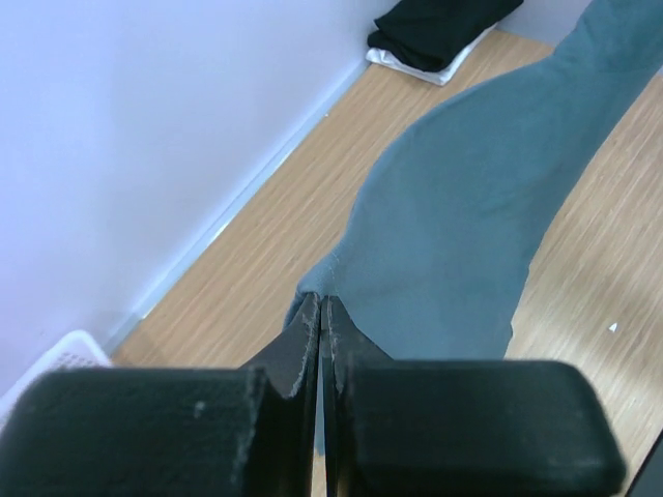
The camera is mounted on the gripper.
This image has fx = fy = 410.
1. the depth at pixel (101, 286)?
The range from the camera to pixel (101, 286) is 673 millimetres.
2. Range to pixel (300, 254)?
By my estimate, pixel (300, 254) is 705 millimetres from the camera.
3. how far away is pixel (154, 44) from the camera in this shot
Pixel (154, 44) has a depth from the camera of 542 millimetres.
4. Hey, which is nearer the camera, pixel (546, 24) or pixel (3, 340)?
Between pixel (546, 24) and pixel (3, 340), the one closer to the camera is pixel (3, 340).
5. If you measured from the camera, would pixel (312, 369) or pixel (564, 217) be closer?
The nearer to the camera, of pixel (312, 369) and pixel (564, 217), is pixel (312, 369).
6. I need the actual distance from pixel (312, 369) to pixel (101, 286), not the on-screen one.
The straight-line distance between pixel (312, 369) and pixel (101, 286) is 704 millimetres.
